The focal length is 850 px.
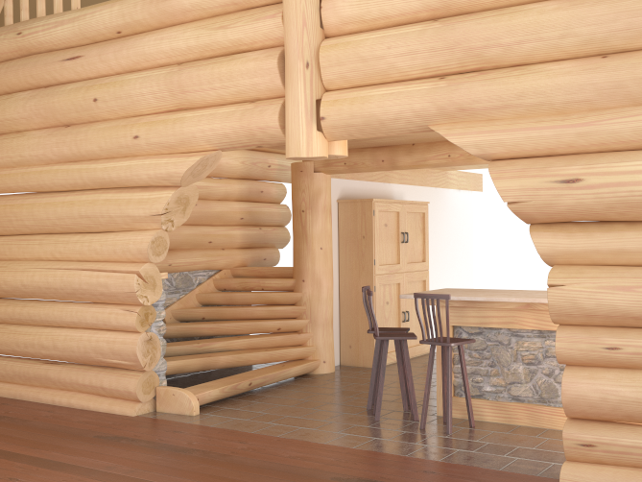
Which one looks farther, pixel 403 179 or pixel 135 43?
pixel 403 179

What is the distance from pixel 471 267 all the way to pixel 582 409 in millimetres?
10282

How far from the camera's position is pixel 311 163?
11.6 meters

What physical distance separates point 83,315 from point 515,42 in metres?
5.45

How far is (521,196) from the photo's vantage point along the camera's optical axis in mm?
6623

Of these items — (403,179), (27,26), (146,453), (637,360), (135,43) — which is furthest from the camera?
(403,179)

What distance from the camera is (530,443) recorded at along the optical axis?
25.3 ft

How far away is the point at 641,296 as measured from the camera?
244 inches

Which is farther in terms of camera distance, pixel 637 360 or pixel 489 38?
pixel 489 38

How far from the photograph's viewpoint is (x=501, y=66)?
272 inches

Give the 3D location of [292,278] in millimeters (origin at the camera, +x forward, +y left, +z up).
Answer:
(11793, 402, -526)

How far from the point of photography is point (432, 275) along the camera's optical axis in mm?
15152

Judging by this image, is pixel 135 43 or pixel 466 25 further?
pixel 135 43

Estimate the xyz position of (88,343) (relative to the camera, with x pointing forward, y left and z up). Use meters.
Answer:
(9.25, 2.57, -1.13)

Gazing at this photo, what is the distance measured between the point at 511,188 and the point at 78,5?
5675 mm

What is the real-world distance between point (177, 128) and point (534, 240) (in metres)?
3.78

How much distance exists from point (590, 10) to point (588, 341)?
7.97ft

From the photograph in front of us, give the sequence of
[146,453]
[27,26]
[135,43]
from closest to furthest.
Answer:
[146,453] → [135,43] → [27,26]

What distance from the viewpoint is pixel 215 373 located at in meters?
11.8

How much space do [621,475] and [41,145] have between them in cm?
696

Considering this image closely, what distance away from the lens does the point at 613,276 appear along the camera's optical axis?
6.34 meters

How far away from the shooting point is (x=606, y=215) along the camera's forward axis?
6.39 m

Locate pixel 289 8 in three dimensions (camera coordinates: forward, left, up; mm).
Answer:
(7703, 288, 2095)
